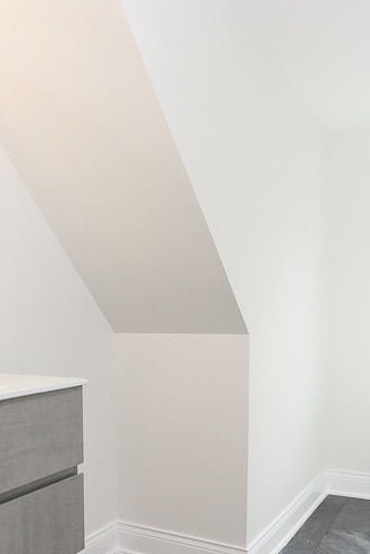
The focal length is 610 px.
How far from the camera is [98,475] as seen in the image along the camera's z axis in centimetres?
260

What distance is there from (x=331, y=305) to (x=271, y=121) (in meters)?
1.37

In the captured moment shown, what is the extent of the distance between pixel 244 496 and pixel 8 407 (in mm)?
1356

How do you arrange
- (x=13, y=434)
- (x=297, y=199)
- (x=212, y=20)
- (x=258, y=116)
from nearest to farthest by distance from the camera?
(x=13, y=434) < (x=212, y=20) < (x=258, y=116) < (x=297, y=199)

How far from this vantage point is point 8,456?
1.39 metres

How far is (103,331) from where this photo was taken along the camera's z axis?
2.67 metres

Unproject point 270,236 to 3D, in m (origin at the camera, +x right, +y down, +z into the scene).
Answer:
(0.38, -0.17, 2.72)

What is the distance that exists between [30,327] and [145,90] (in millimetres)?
946

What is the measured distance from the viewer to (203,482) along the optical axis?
2.53 metres

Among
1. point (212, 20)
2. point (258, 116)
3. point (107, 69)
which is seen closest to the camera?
point (107, 69)

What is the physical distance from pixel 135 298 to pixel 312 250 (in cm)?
126

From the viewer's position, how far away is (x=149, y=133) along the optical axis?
193 cm

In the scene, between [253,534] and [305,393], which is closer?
[253,534]

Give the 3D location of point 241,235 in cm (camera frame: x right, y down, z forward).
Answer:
(22, -16, 241)

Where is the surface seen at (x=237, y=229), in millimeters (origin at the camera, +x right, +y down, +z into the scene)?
(202, -178, 2374)

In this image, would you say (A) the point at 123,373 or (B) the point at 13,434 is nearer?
(B) the point at 13,434

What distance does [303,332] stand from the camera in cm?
321

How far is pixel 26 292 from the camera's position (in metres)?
2.23

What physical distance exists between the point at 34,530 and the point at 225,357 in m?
1.21

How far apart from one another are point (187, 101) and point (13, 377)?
40.5 inches

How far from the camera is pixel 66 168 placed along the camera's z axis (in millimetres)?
2125

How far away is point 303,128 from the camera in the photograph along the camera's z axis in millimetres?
3222
